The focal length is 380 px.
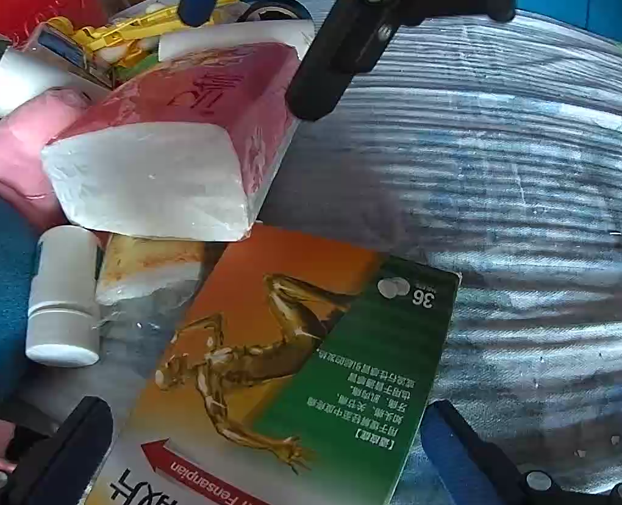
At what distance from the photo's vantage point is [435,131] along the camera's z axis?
19.7 centimetres

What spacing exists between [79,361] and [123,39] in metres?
0.258

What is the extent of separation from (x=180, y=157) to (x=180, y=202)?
0.018 m

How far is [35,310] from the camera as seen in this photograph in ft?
0.402

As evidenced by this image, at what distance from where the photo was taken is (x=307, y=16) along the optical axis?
0.782ft

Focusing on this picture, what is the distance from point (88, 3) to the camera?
14.84 inches

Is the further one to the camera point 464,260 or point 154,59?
point 154,59

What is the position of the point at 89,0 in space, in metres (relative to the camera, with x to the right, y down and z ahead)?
(-0.296, -0.378, 0.379)

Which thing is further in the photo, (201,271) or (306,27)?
(306,27)

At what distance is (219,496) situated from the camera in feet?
0.284

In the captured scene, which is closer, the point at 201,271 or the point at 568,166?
the point at 201,271

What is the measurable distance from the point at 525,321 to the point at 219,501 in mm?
125

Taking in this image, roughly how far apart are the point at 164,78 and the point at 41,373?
148 millimetres

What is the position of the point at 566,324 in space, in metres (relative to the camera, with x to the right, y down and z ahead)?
(0.104, 0.025, 0.123)

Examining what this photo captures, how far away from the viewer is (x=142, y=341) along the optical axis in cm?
14.2

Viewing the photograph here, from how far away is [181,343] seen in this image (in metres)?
0.116

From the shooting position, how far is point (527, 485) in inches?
2.46

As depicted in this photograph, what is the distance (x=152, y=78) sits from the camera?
14.6cm

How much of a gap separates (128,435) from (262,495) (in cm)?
4.8

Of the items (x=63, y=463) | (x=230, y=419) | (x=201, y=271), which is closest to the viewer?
(x=63, y=463)

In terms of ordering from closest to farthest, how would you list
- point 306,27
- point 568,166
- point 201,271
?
1. point 201,271
2. point 568,166
3. point 306,27

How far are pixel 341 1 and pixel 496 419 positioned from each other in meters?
0.140

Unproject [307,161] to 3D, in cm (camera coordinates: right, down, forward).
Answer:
(-0.1, -4.8, 19.4)
